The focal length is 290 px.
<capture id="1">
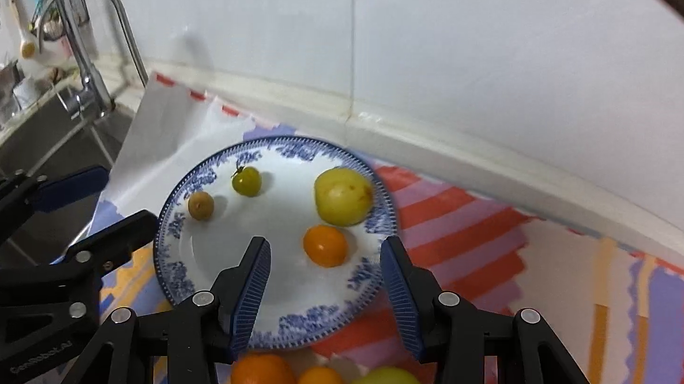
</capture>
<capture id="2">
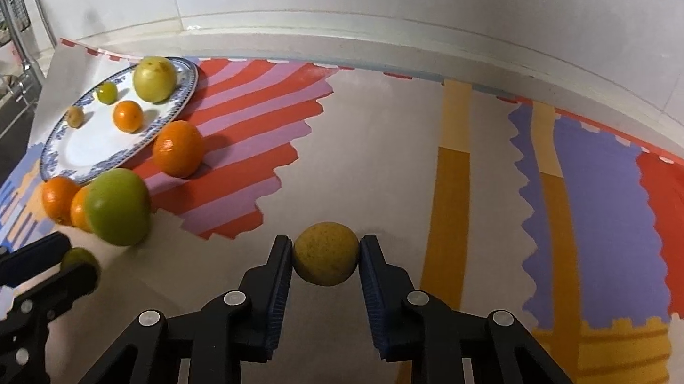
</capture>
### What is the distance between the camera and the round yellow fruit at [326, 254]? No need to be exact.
4 in.

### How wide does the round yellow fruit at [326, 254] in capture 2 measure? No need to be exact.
1 in.

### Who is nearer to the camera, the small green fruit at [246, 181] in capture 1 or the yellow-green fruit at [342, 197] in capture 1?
The yellow-green fruit.

